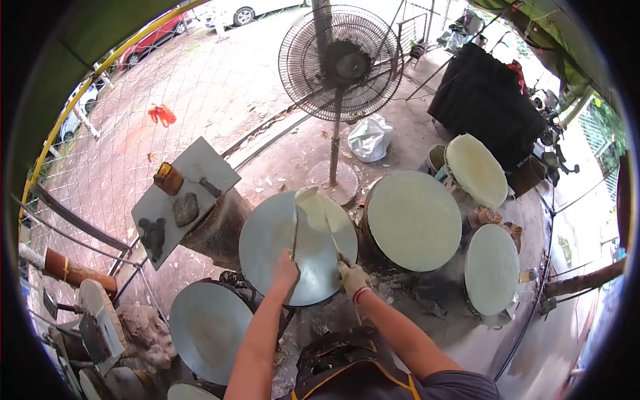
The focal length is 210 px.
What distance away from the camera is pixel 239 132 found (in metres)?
2.021

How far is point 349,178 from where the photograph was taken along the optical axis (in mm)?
1699

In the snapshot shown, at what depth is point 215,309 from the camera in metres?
0.549

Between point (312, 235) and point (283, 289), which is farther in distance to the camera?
point (312, 235)

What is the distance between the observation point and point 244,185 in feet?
5.441

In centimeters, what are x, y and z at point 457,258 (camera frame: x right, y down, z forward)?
(51.8, 21.1, 63.5)

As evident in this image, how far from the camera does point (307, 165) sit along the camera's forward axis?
1.758 m

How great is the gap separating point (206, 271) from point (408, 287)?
144.4 centimetres

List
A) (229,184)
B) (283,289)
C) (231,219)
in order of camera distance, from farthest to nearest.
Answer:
(231,219) → (229,184) → (283,289)

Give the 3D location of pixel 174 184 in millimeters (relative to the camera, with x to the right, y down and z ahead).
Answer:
(-528, -66, 591)

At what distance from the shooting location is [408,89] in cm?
248.0

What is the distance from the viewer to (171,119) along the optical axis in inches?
48.42

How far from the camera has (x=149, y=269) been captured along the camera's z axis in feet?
4.289

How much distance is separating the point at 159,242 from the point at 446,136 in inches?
102.65

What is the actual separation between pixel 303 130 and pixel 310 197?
1427 millimetres

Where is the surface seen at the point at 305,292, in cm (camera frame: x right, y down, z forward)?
(-4.9, 28.1, 59.7)

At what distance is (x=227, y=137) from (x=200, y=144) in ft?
4.822

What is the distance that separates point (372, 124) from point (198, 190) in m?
1.558

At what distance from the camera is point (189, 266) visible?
1353 mm

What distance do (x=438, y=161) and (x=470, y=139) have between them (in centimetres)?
55.1

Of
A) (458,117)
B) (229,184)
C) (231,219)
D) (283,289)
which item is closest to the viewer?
(283,289)

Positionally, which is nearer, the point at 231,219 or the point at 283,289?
the point at 283,289
